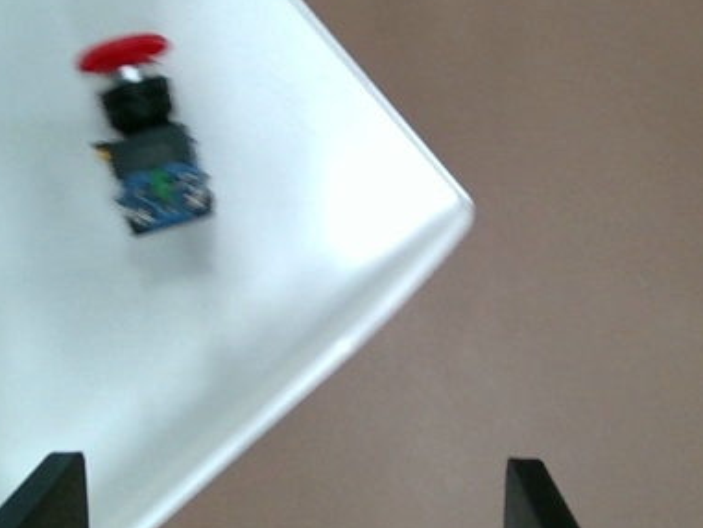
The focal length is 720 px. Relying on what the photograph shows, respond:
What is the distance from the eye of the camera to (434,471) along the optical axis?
473mm

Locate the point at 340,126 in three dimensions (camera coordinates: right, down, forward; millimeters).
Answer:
(-5, -62, 317)

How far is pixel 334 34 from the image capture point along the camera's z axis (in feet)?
1.486

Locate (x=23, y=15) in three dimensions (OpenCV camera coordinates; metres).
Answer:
(-0.144, -0.108, 0.303)

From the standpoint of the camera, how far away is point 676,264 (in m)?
0.478

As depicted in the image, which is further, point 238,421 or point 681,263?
point 681,263

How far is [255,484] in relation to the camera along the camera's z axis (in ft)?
1.522

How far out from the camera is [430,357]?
0.469m

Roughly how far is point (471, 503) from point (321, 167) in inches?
10.63

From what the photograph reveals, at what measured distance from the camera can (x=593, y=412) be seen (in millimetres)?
479

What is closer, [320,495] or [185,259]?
[185,259]

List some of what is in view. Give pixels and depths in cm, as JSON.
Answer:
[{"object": "button", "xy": [146, 139], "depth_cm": 28.1}]

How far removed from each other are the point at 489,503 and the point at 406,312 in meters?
0.136

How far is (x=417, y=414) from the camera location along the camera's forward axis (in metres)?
0.470

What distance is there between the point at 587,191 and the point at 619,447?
171mm

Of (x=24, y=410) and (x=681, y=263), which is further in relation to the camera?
(x=681, y=263)

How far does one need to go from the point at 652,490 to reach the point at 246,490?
10.55 inches

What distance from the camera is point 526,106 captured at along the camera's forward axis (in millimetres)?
465
